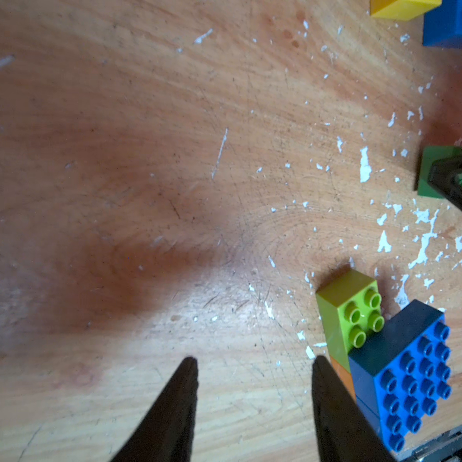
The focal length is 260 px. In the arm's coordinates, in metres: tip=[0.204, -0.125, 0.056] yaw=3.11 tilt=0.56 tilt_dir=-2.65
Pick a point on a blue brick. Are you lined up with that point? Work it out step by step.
Blue brick: at (400, 372)
Spot straight below the gripper: (214, 315)
Error right in the image ≈ 0.096 m
Error up in the image ≈ -0.040 m
Image right, in the arm's axes = (cos(yaw), sin(yaw)) = (cos(3.11), sin(3.11)) = (-1.000, 0.032)
Image up, in the arm's axes = (-sin(yaw), cos(yaw)) = (-0.032, -1.000)
Move = error right × image right + error up × image up = 0.096 × (-1.000, 0.032) + (-0.040) × (-0.032, -1.000) = (-0.095, 0.043) m
Target = tip + move = (0.204, -0.125) + (-0.095, 0.043) = (0.109, -0.082) m
Length of the move = √((-0.095)² + 0.043²) = 0.104 m
Lined up (within 0.02 m)? 0.104 ≥ 0.02, so no
